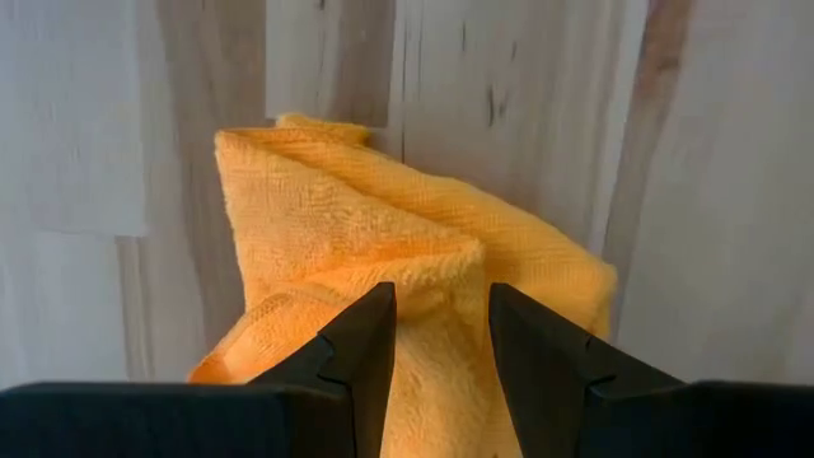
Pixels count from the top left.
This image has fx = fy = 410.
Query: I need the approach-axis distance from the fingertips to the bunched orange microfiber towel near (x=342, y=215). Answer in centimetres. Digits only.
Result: 2.4
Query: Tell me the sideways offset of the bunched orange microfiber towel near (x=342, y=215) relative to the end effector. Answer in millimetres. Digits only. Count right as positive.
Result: -31
